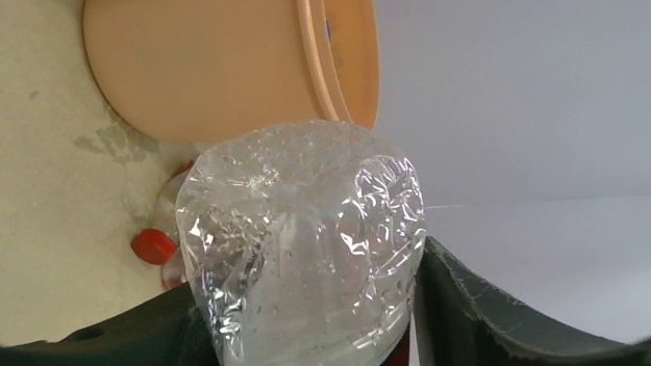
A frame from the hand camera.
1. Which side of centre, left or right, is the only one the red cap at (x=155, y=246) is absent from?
Right
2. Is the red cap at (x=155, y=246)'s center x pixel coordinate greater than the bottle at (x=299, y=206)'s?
No
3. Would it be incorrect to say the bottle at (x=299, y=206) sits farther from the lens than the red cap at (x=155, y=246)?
Yes
